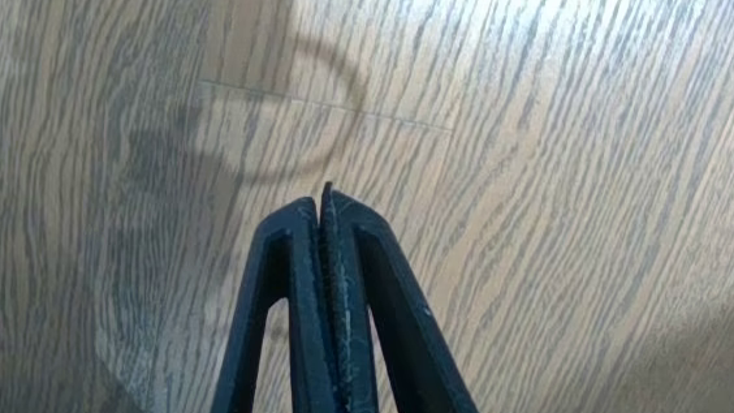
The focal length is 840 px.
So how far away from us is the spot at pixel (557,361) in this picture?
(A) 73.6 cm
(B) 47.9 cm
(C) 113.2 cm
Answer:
(B)
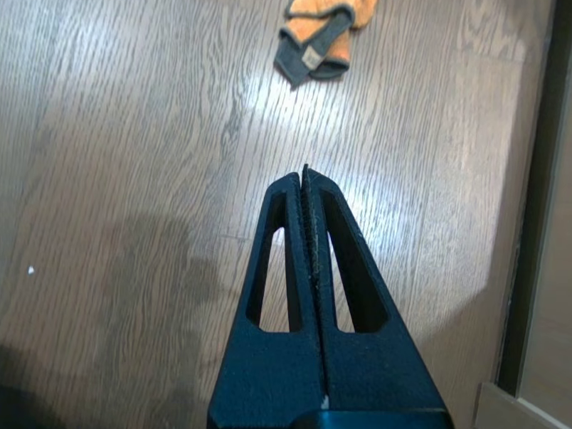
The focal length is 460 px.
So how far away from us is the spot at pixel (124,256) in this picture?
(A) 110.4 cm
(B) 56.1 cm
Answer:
(B)
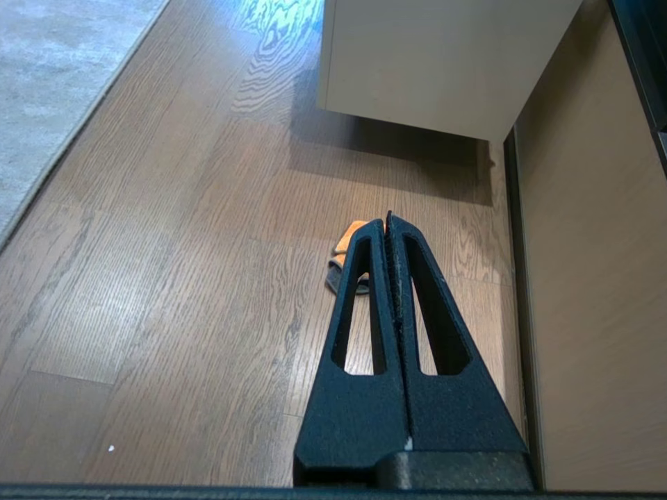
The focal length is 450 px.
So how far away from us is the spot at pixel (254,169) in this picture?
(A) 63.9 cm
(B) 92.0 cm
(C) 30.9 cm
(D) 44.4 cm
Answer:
(B)
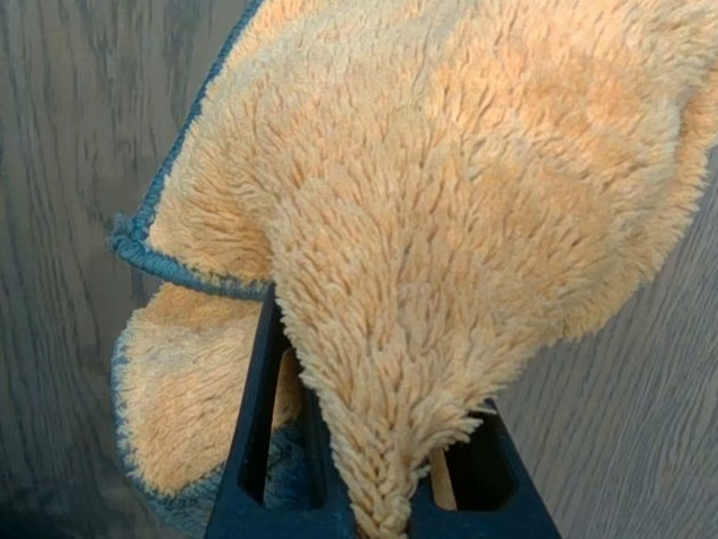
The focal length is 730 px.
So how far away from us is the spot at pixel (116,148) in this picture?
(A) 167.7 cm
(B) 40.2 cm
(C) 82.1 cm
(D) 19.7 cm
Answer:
(B)
